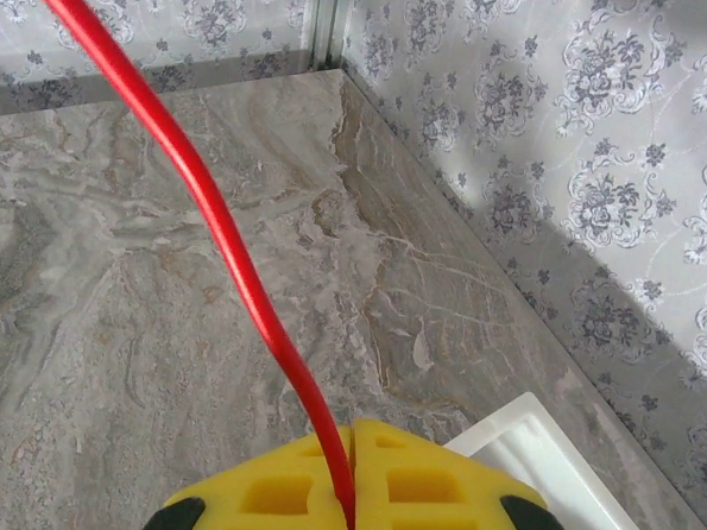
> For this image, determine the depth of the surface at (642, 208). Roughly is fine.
about 0.29 metres
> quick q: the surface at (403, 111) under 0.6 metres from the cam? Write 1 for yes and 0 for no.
1
